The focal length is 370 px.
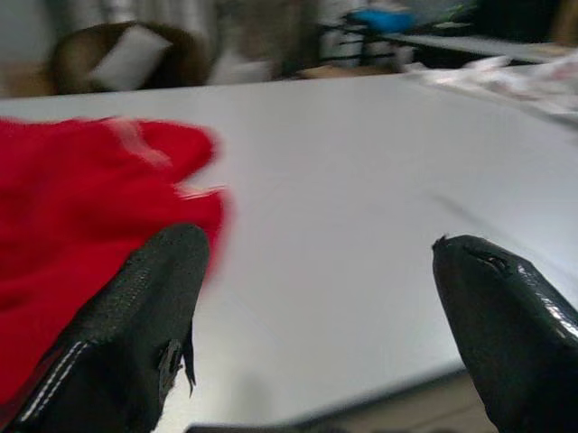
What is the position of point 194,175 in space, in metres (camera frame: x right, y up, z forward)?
(-0.095, 0.042, 0.366)

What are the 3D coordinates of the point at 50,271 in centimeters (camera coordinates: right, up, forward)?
(-13.3, -3.0, 20.3)

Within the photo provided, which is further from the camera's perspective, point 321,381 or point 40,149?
point 40,149

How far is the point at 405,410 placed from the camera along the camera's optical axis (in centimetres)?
17.8

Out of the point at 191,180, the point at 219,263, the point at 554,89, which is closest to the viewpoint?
the point at 219,263

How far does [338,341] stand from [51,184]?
0.209 metres

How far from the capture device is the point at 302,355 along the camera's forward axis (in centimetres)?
20.0

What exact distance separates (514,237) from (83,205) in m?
0.312

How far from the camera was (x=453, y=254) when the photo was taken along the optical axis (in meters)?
0.088

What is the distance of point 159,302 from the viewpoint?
6.8cm

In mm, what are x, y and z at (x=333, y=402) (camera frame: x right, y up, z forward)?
(22, -92, 181)

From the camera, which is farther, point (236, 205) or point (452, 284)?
point (236, 205)

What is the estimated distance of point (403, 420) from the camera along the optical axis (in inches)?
6.86

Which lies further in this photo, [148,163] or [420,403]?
[148,163]

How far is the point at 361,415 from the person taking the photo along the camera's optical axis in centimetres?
17.7

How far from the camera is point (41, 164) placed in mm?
251

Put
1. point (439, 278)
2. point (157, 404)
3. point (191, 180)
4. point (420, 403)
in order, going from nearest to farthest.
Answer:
point (157, 404)
point (439, 278)
point (420, 403)
point (191, 180)

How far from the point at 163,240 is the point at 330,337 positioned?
0.494ft

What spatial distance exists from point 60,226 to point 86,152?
0.072 metres

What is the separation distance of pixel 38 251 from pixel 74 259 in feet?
0.063

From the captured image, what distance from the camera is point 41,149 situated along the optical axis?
0.262 m

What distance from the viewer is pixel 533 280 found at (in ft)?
0.229

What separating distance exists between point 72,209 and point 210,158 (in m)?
0.183
